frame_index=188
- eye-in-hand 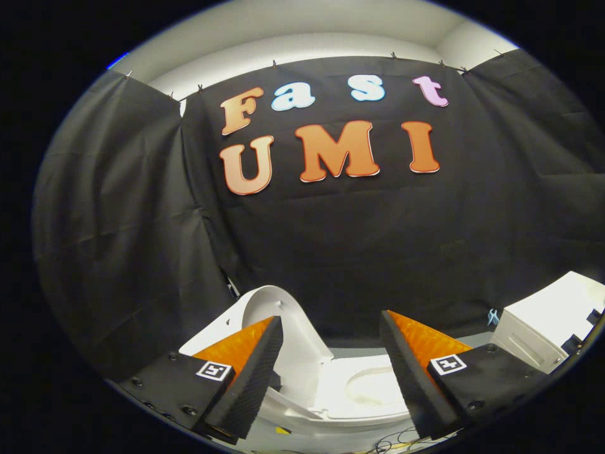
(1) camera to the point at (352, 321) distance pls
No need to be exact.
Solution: ~110 centimeters
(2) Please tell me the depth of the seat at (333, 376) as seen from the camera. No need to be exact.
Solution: ~49 centimeters
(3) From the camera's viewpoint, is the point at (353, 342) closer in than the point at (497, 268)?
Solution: no
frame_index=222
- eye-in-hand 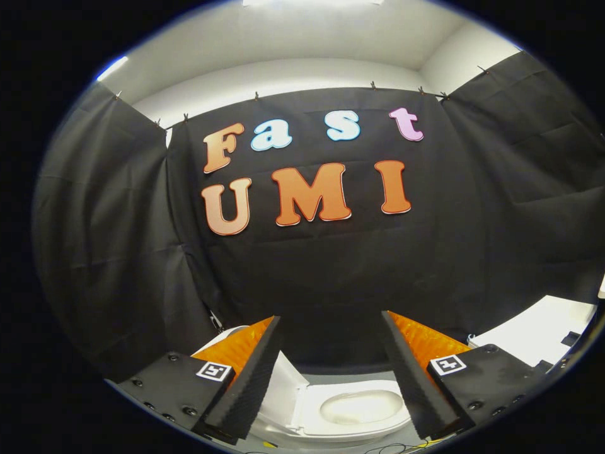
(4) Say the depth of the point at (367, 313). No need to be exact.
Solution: ~100 centimeters
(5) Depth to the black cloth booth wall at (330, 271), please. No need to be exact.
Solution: ~103 centimeters
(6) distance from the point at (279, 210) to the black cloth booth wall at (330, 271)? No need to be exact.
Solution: ~45 centimeters
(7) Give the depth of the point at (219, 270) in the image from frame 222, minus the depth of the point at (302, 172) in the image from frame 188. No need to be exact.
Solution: 16 centimeters
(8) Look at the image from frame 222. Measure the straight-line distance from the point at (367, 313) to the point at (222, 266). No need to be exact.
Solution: ~89 centimeters
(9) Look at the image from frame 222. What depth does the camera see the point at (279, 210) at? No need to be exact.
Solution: ~108 centimeters
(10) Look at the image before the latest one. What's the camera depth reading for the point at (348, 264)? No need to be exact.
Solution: ~103 centimeters
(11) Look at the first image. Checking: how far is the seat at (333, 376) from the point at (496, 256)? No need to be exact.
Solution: ~114 centimeters
